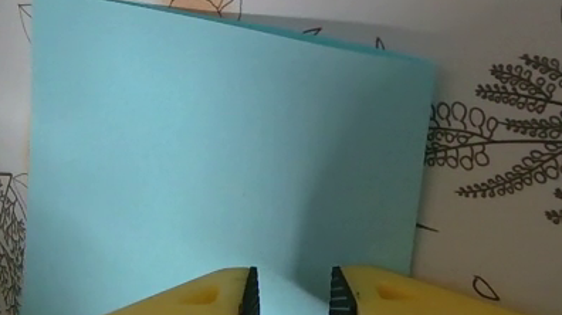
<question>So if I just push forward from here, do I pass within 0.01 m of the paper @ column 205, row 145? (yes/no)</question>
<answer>No</answer>
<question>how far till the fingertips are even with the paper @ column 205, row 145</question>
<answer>The paper @ column 205, row 145: 2.2 cm.</answer>
